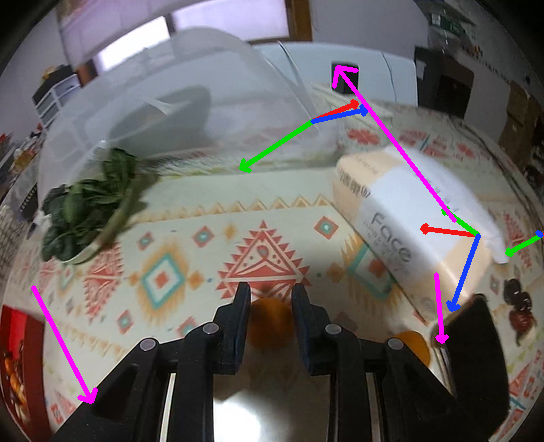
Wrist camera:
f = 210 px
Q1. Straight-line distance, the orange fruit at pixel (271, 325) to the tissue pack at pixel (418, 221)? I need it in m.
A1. 0.111 m

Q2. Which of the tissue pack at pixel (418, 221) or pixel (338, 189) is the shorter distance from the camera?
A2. the tissue pack at pixel (418, 221)

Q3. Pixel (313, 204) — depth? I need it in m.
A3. 0.195 m

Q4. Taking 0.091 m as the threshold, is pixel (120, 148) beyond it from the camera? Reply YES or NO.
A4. YES

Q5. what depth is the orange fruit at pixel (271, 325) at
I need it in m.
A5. 0.115 m

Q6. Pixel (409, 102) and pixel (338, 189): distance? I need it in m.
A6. 0.720 m

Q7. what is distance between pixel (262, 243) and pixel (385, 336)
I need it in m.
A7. 0.123 m

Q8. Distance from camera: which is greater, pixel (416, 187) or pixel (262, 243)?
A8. pixel (262, 243)

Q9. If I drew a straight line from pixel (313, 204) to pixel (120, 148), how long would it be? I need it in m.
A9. 0.239 m

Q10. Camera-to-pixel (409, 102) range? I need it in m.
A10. 0.510 m

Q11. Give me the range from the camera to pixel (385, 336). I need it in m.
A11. 0.119 m

